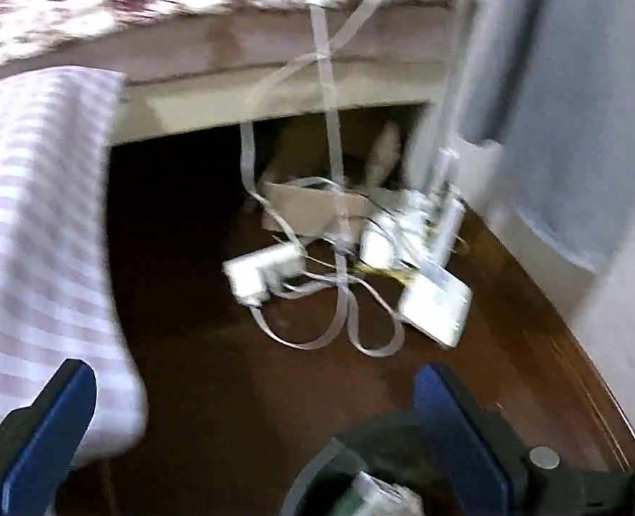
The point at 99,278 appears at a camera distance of 32.3 cm.
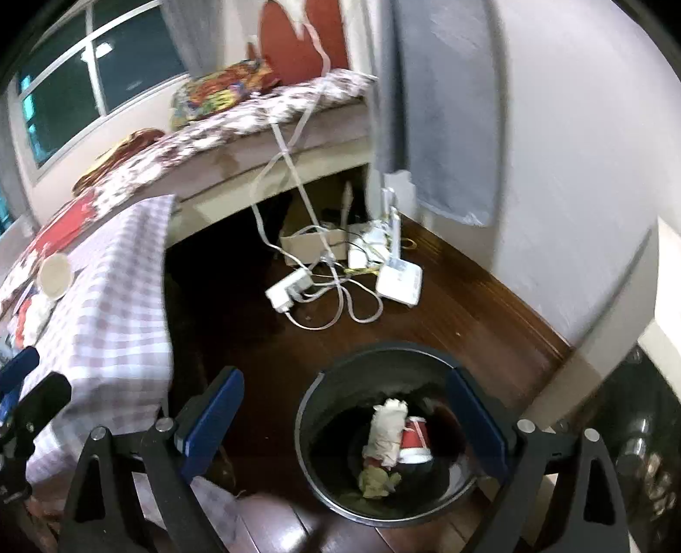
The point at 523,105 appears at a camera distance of 33.6 cm.
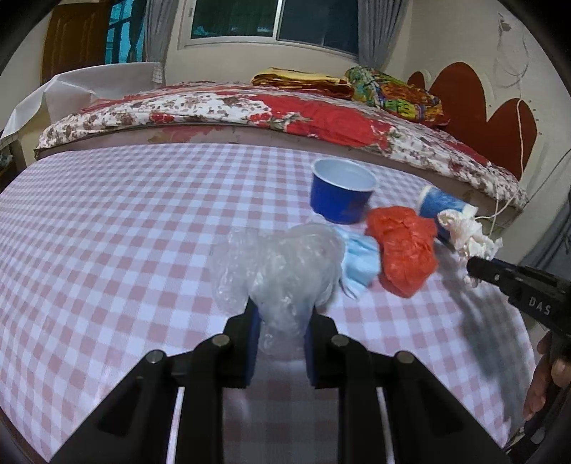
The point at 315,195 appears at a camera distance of 24.3 cm.
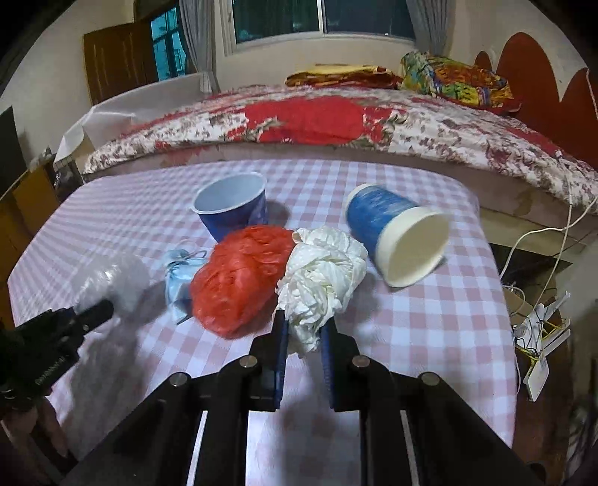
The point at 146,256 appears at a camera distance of 25.3 cm.
